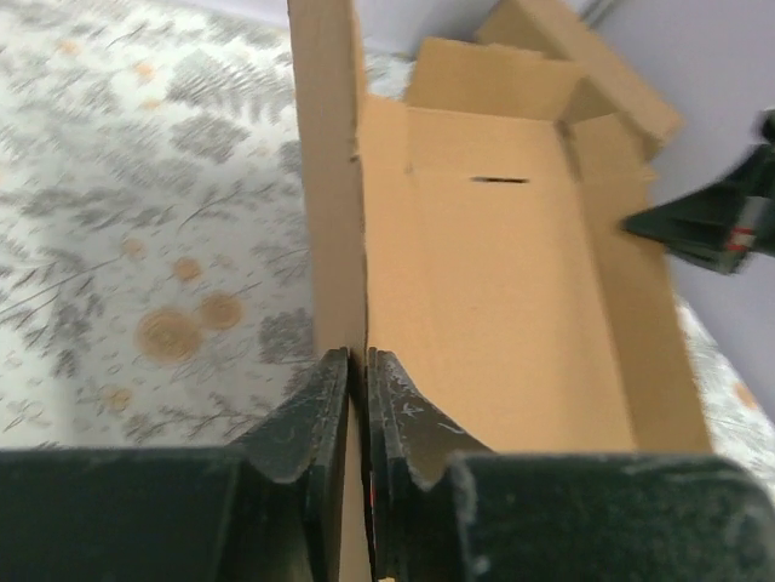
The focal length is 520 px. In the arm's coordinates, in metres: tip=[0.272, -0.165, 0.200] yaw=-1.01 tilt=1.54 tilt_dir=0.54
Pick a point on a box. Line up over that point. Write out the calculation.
Box: at (477, 181)
Where the gripper would land: (195, 521)
Offset right in the image ≈ 0.162 m
Offset up in the image ≈ 0.280 m
Image right, in the arm's axes = (cos(yaw), sin(yaw)) = (cos(-1.01), sin(-1.01)) = (0.532, -0.847)
Image up, in the arm's axes = (-sin(yaw), cos(yaw)) = (0.847, 0.532)
Move = offset right × image right + offset up × image up = 0.162 × (0.532, -0.847) + 0.280 × (0.847, 0.532) = (0.323, 0.012) m
Goal = tip + move = (0.272, -0.165) + (0.323, 0.012) = (0.595, -0.153) m
Length of the move = √(0.323² + 0.012²) = 0.323 m
Lined up already (within 0.02 m)? 0.323 ≥ 0.02, so no
